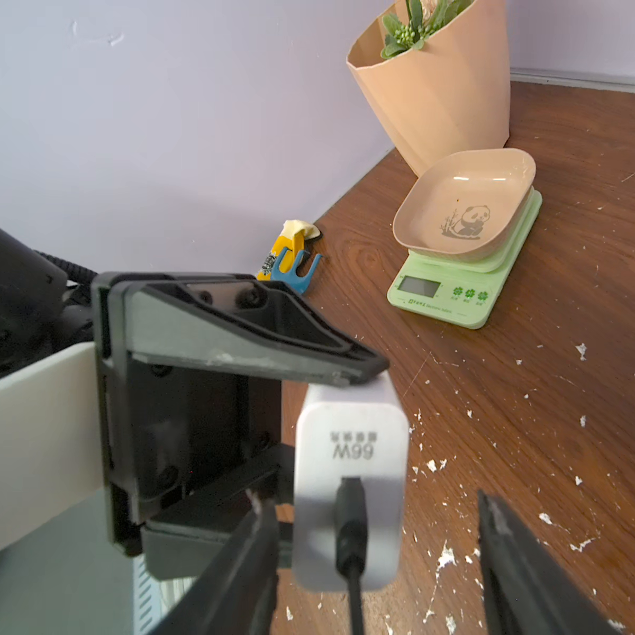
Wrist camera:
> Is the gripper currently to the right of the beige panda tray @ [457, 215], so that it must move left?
No.
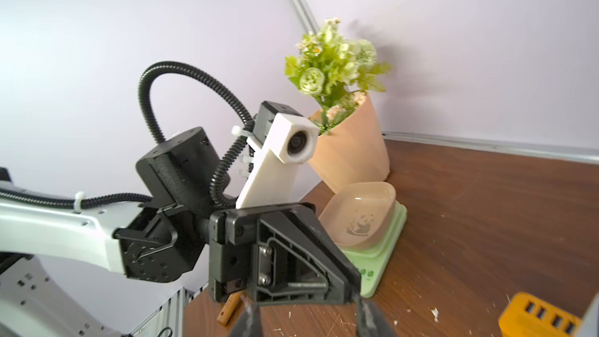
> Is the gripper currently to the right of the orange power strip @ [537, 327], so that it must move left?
No.
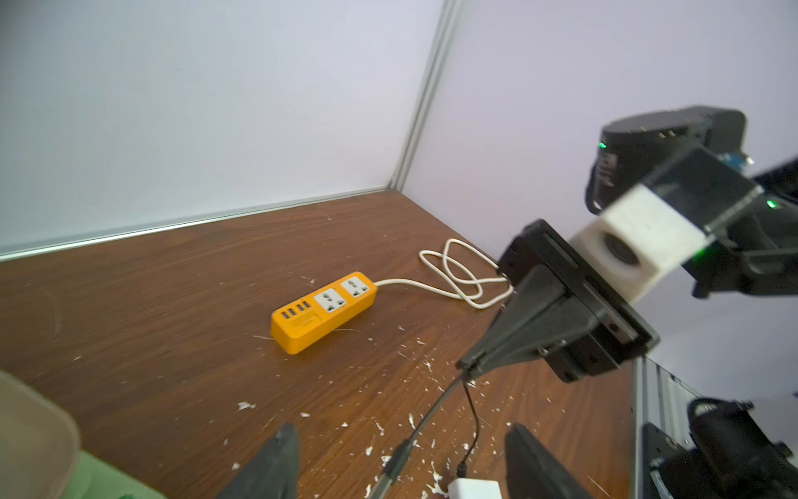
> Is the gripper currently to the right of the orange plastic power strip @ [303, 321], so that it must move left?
Yes.
